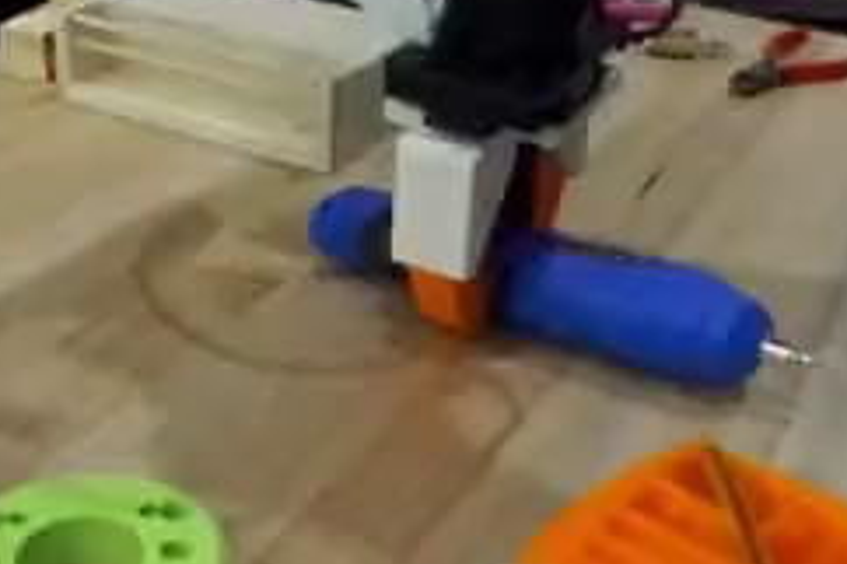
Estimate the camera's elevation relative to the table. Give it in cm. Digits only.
28.1
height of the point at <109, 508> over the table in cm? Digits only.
2.1
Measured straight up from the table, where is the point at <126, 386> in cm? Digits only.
0.0
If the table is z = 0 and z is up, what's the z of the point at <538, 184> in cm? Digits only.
6.6
